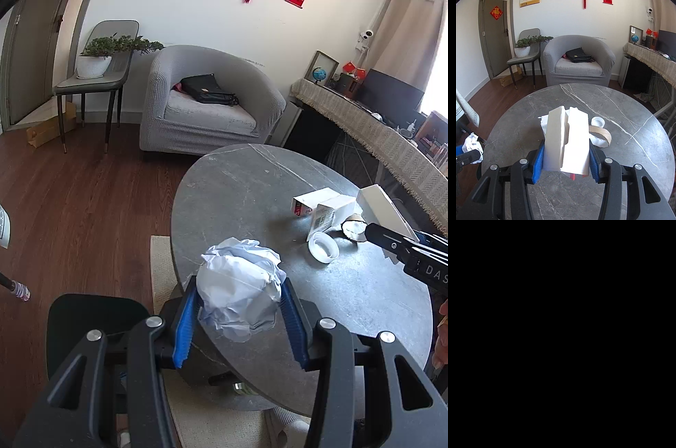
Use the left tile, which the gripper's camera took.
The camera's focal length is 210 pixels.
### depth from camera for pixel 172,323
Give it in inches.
3.1 in.

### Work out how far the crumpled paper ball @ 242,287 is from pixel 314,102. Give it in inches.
62.1 in.

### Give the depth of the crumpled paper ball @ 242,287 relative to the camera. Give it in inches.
3.9 in.

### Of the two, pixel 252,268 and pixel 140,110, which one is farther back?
Pixel 140,110.

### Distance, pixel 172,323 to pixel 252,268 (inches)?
1.9 in.

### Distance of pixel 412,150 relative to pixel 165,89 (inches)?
45.1 in.

